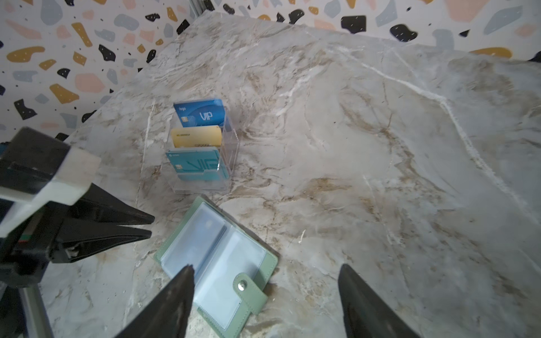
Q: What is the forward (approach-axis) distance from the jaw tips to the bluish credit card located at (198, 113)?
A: Approximately 25.5 centimetres
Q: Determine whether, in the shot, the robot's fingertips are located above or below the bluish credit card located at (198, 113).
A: Below
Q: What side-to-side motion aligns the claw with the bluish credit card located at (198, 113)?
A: 10.8 centimetres to the left
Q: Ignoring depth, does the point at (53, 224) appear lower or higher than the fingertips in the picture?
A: Higher
